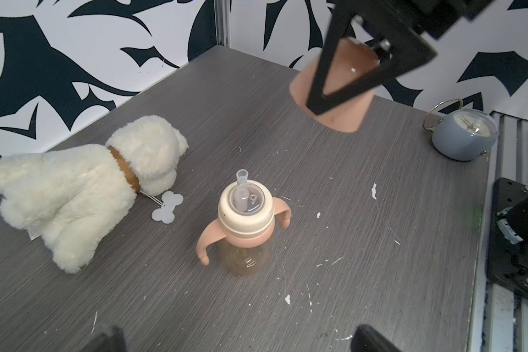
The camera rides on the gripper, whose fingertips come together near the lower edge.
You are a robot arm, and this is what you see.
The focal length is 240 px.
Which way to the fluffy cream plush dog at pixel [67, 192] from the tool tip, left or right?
left

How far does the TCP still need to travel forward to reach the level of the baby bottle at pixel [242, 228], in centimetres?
roughly 13.7 centimetres

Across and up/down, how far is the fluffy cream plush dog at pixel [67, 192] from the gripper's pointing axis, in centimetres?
19.6 centimetres left, then 2.7 centimetres down

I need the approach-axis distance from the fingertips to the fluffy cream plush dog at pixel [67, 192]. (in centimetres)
roughly 19.5 centimetres

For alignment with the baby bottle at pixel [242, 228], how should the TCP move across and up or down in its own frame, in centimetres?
0.9 centimetres right, then 3.7 centimetres down

